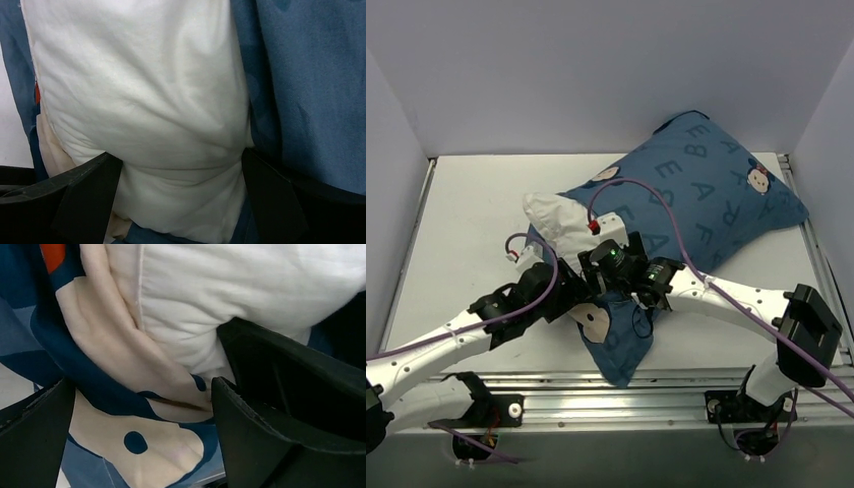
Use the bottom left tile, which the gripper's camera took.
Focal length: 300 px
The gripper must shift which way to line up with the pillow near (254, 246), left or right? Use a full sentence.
The pillow near (254, 246) lies to the gripper's right.
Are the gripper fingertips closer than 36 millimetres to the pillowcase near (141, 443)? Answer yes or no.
No.
